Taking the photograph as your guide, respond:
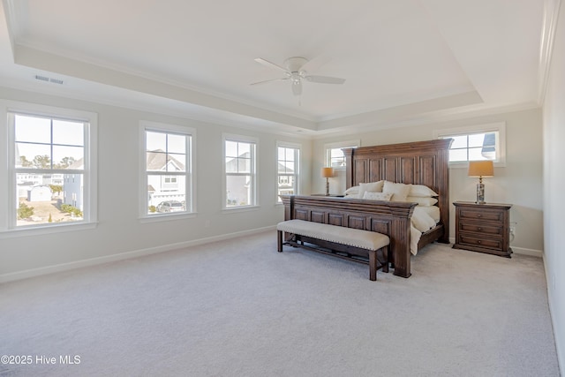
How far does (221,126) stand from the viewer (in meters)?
5.36

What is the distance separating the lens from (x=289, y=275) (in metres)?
3.39

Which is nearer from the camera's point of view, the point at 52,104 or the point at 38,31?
the point at 38,31

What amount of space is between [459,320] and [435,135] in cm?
388

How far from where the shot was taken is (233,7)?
231 cm

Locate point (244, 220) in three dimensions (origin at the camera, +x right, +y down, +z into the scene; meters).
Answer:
(-0.84, 0.70, 5.81)

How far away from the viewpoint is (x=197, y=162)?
16.4 feet

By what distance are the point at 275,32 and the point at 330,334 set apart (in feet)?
9.38

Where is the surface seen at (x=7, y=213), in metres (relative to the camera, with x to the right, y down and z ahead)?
(-3.35, 0.30, 3.22)

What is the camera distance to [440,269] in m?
3.53

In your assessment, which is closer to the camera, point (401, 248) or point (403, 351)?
point (403, 351)

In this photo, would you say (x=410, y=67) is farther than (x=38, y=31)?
Yes

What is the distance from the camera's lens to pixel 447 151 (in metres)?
4.89

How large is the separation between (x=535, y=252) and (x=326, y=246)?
3.28 m

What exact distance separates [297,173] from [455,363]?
18.3ft

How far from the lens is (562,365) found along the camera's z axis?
1.63 m

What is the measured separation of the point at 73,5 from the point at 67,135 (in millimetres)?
1989

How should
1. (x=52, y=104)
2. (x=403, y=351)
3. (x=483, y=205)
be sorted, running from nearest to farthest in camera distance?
(x=403, y=351) → (x=52, y=104) → (x=483, y=205)

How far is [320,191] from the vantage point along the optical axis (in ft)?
23.8

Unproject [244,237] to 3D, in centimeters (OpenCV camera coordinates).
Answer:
(-80, 103, 562)

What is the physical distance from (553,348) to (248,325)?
2288 millimetres

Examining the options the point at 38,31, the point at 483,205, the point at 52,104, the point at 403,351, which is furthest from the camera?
the point at 483,205

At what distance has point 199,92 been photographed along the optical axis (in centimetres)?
431
